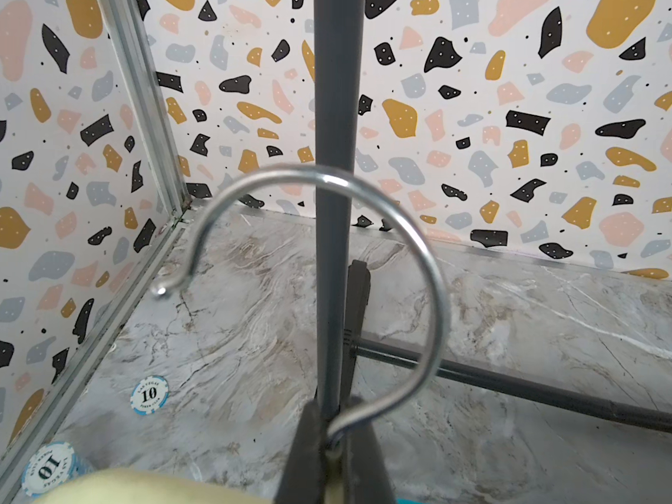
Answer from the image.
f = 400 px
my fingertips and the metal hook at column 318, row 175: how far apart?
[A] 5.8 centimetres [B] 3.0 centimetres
[A] 5.8 centimetres

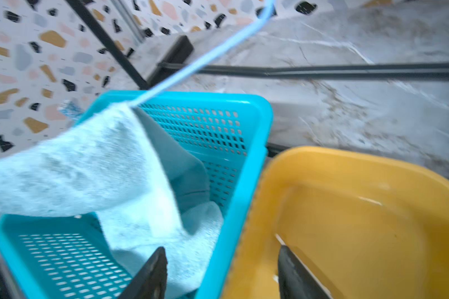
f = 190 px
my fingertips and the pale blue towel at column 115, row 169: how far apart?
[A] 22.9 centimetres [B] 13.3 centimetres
[B] 13.3 centimetres

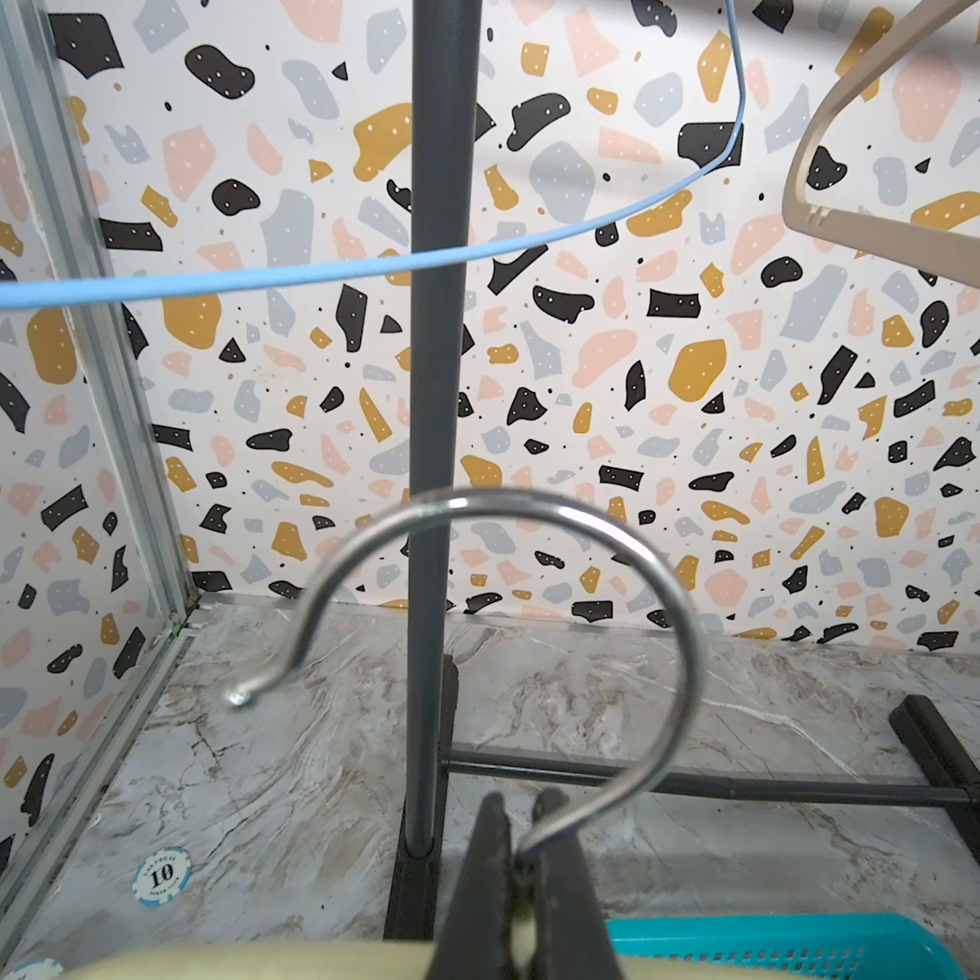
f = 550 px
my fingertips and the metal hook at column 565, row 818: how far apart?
1.6 centimetres

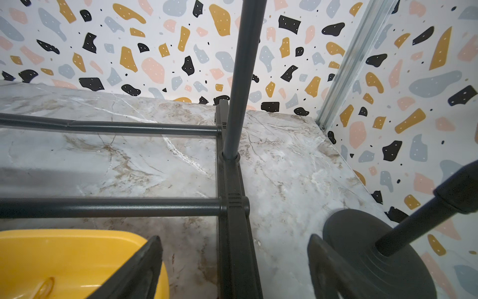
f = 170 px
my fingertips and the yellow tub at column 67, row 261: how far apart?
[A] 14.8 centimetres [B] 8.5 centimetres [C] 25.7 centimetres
[A] 14.8 centimetres

